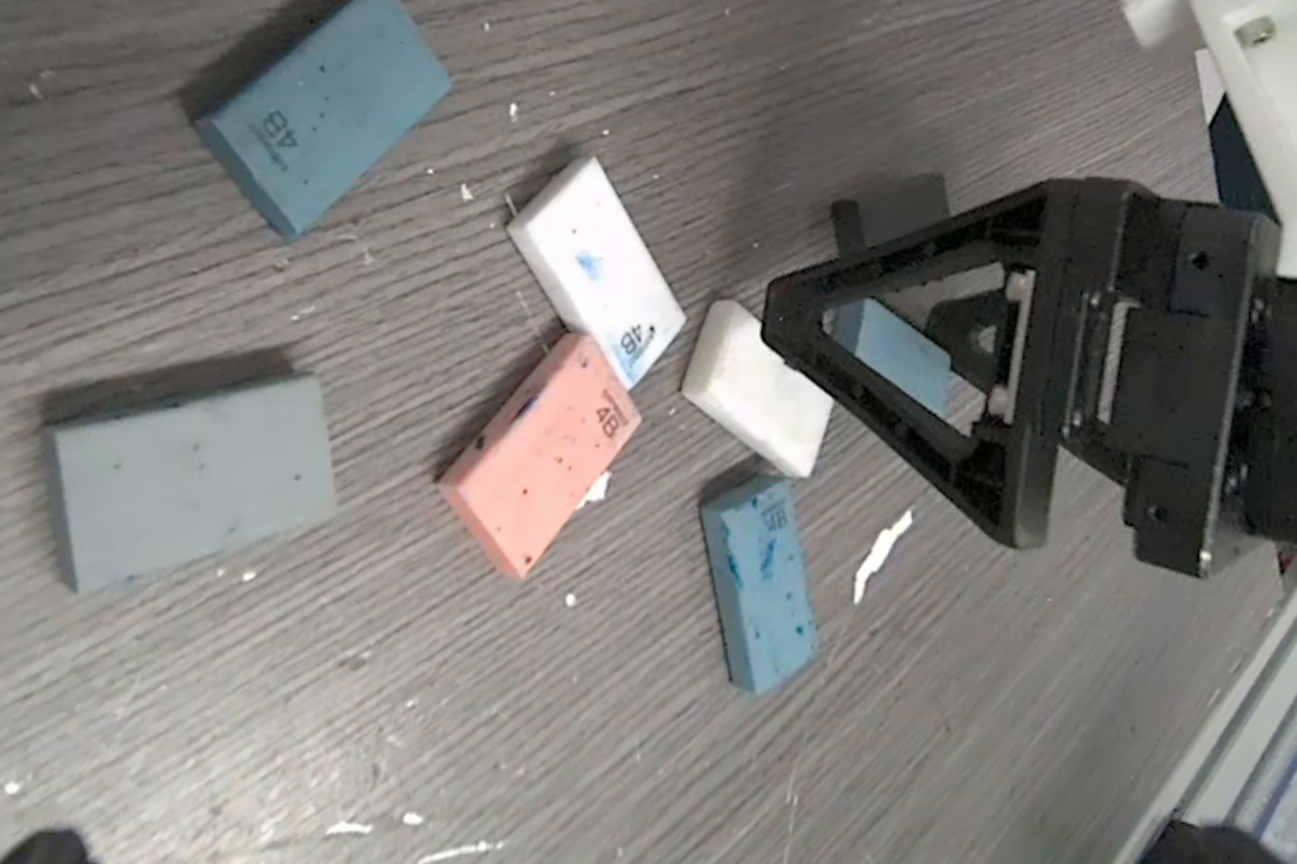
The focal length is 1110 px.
Query: If the white eraser at x=594, y=270 tows the blue eraser at x=321, y=124 behind it, which way is the pair heading in the image, right or left?
Result: right
Query: After the wrist spins the camera half a turn around its viewing axis, where would the blue eraser at x=321, y=124 be relative to the white eraser at x=594, y=270: left or right?
Result: right
